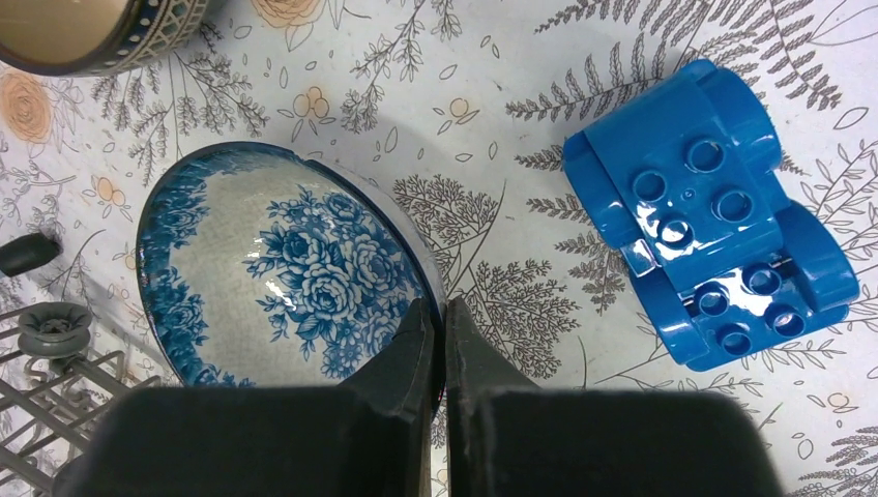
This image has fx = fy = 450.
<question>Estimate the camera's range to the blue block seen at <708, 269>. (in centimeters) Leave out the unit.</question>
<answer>13.6</answer>
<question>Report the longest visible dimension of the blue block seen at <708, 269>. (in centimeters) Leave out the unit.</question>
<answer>9.4</answer>
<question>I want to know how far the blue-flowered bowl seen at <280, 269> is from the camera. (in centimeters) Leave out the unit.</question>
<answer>18.2</answer>
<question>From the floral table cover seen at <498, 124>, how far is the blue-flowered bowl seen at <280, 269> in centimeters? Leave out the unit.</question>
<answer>10.5</answer>
